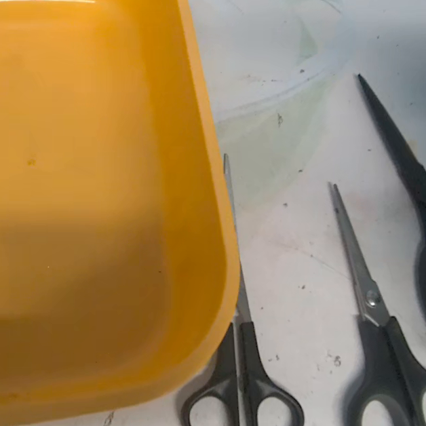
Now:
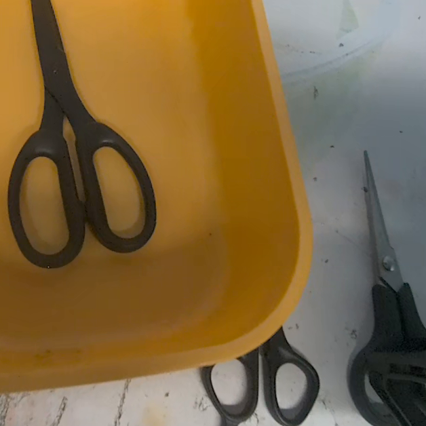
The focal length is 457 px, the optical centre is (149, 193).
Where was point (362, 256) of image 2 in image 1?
[341, 279]
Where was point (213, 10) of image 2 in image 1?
[166, 49]
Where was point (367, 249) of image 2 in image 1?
[345, 271]
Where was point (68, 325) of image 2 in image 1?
[38, 377]
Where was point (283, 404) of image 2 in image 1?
out of view
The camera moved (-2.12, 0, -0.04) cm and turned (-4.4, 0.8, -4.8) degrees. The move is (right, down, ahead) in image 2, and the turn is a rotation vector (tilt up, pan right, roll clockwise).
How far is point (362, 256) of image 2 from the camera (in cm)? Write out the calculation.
In image 1: (341, 279)
Lens distortion: small, but non-square pixels can throw off triangulation
Estimated depth ~ 25.0 cm
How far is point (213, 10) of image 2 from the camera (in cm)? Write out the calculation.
In image 1: (166, 49)
Lens distortion: small, but non-square pixels can throw off triangulation
Estimated depth ~ 23.9 cm
